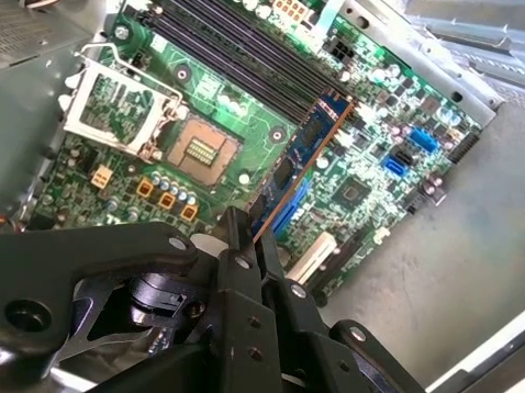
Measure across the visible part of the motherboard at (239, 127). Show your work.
True span: about 25.6 cm
Endpoints: (73, 85), (443, 180)
Span in the image = sqrt((443 - 73)^2 + (180 - 85)^2) = 382 px
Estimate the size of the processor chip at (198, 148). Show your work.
True span: about 4.0 cm
Endpoints: (177, 136), (227, 166)
Span in the image = sqrt((227 - 177)^2 + (166 - 136)^2) = 58 px
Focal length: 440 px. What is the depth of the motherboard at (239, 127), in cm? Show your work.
Distance from the camera = focal length * true span / span in the image = 440 * 25.6 / 382 = 29.5 cm
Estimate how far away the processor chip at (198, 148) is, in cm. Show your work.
Distance from the camera = focal length * true span / span in the image = 440 * 4.0 / 58 = 30.3 cm
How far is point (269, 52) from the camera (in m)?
0.27
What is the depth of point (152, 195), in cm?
32.4
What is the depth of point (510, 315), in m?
0.22
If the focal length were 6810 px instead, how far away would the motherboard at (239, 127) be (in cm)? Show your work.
Distance from the camera = focal length * true span / span in the image = 6810 * 25.6 / 382 = 456.4 cm
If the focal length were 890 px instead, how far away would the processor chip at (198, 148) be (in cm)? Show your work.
Distance from the camera = focal length * true span / span in the image = 890 * 4.0 / 58 = 61.4 cm
